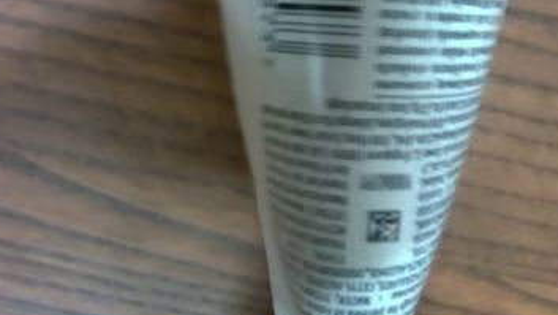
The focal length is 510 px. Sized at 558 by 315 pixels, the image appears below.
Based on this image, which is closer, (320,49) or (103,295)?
(320,49)

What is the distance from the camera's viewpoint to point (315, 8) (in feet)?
0.253

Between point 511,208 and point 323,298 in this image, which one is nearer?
point 323,298

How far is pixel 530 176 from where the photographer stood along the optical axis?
147mm

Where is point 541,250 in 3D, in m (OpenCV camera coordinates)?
(0.082, 0.029, 0.151)

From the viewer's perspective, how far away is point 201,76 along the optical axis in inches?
5.30

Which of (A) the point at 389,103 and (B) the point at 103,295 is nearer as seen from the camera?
(A) the point at 389,103

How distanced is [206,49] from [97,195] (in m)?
0.046

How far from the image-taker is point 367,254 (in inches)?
2.98

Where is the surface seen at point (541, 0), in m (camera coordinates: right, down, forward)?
(0.076, -0.045, 0.139)

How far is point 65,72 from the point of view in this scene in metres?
0.132

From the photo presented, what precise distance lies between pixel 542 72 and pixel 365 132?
3.75 inches

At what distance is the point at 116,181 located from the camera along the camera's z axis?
13.7 centimetres

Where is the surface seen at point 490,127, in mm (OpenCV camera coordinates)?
(62, -9, 144)

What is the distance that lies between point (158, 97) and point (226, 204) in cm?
3.3

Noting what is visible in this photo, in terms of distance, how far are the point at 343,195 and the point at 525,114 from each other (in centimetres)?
9.4

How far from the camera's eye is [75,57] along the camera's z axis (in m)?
0.132

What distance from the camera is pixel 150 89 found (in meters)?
0.134

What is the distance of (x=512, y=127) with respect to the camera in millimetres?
144
